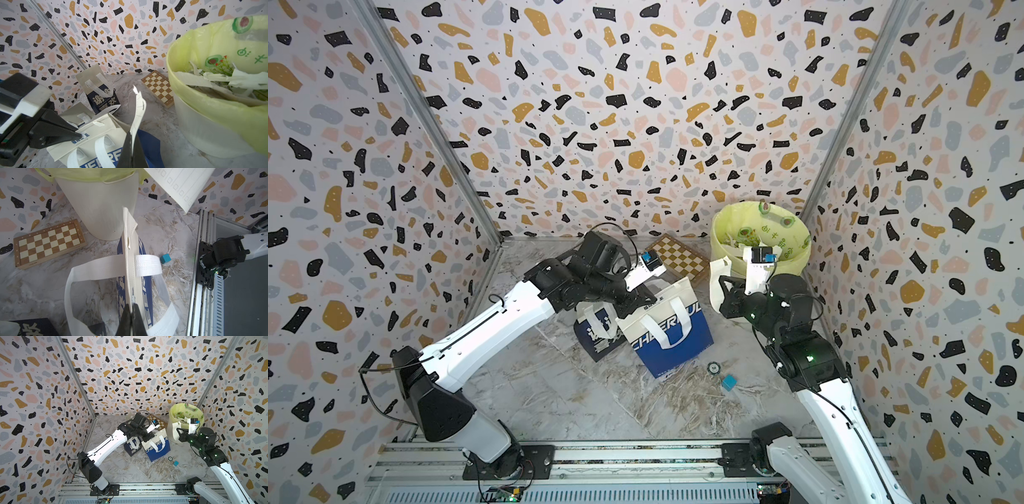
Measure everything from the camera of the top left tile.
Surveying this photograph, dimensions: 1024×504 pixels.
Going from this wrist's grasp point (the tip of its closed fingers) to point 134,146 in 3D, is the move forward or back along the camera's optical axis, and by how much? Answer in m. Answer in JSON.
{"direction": "back", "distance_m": 0.022}

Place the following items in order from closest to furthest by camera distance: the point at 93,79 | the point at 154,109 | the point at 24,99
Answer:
1. the point at 24,99
2. the point at 93,79
3. the point at 154,109

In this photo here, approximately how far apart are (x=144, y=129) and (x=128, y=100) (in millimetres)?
197

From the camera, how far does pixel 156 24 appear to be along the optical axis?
47.7 centimetres

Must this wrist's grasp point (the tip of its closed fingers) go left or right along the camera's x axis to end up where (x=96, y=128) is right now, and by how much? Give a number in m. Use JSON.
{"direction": "left", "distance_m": 0.072}

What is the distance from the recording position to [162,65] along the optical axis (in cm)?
63.0

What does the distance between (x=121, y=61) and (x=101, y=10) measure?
31.3 centimetres

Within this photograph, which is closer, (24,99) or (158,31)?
(24,99)

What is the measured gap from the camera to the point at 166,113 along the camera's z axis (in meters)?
0.447

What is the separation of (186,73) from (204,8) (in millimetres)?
322

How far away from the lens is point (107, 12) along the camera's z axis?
1.689 feet

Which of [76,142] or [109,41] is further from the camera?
[109,41]

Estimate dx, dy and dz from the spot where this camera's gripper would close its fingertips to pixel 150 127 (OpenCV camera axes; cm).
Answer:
(8.3, 13.7, 33.7)

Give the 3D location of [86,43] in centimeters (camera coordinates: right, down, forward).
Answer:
(-34.2, -28.2, 71.0)

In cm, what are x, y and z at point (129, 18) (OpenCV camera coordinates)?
(-1.2, -32.0, 49.7)

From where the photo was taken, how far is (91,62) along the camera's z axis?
2.794 feet

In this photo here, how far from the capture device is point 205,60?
319mm

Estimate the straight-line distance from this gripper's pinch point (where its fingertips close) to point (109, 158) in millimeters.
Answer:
129

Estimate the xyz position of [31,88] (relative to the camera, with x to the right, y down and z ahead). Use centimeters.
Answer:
(-13.2, 0.7, 12.3)

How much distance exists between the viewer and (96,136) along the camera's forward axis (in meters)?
0.197

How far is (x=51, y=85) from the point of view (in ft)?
2.298

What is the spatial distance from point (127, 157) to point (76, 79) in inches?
37.25

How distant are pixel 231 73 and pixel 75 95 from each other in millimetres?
1005

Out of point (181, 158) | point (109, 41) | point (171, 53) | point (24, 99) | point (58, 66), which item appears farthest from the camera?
point (58, 66)

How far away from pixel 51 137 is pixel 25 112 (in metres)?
0.097

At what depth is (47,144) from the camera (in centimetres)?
18.2

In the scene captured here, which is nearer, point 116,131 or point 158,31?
point 116,131
